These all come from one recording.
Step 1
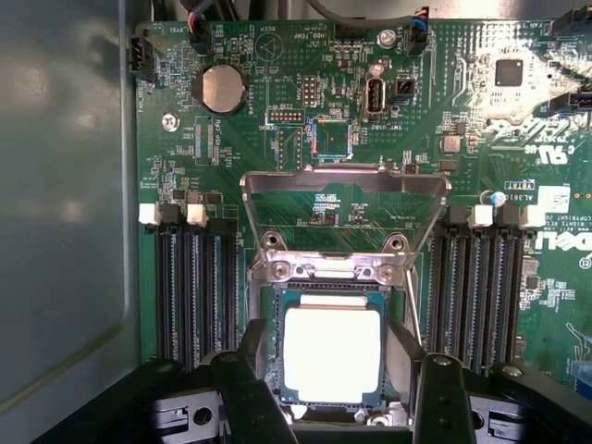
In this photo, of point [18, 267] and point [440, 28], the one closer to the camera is point [18, 267].
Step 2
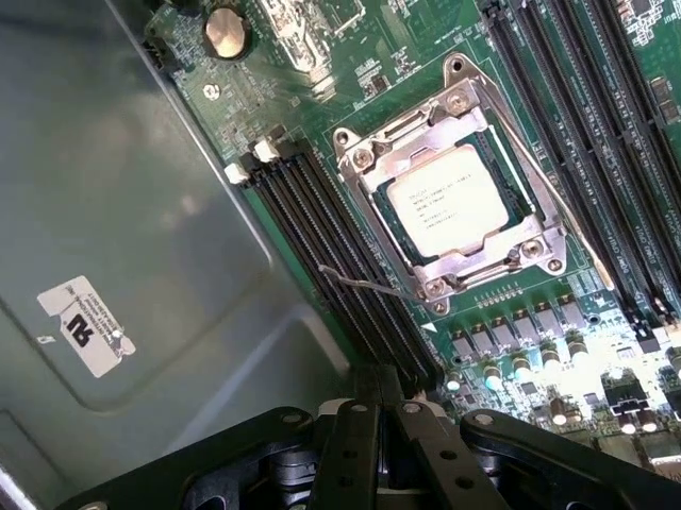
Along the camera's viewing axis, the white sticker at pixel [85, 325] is 12.9 cm out.
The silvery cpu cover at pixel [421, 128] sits 17.3 cm from the camera.
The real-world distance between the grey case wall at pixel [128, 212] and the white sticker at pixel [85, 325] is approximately 4.9 cm.
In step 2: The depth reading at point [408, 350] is 22.2 cm.
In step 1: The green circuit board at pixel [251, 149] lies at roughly 16.2 cm from the camera.
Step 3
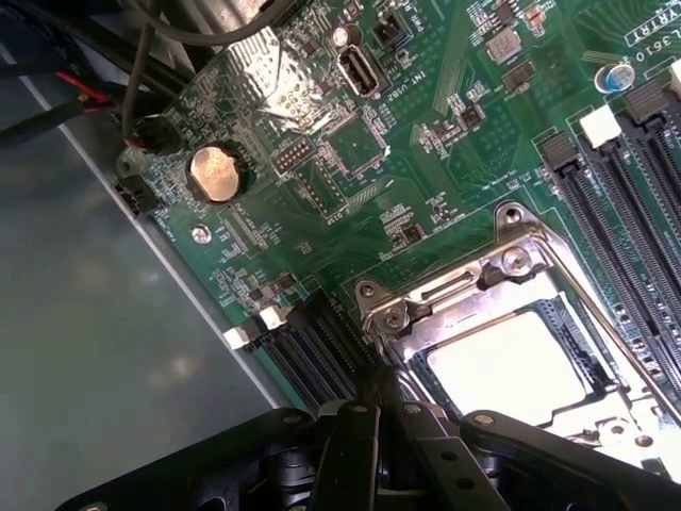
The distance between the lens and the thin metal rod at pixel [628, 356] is 13.3 cm.
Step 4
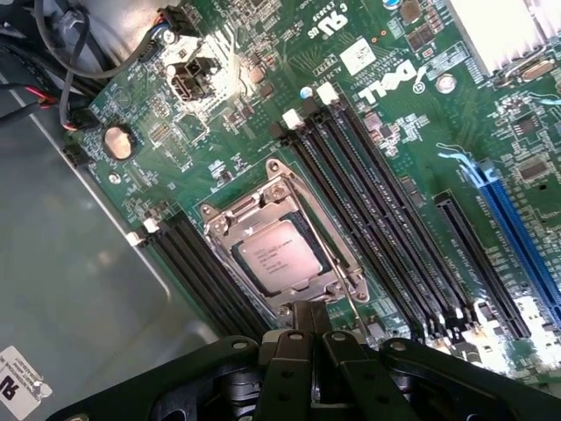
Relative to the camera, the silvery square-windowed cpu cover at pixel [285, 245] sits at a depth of 20.3 cm.
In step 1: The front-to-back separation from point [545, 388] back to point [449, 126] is 6.6 cm.
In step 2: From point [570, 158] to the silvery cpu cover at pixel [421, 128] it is 5.9 cm.
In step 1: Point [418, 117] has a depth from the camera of 15.6 cm.
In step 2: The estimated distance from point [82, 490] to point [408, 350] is 15.3 cm.
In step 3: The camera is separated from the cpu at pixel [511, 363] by 14.1 cm.
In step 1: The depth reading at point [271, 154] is 16.1 cm.
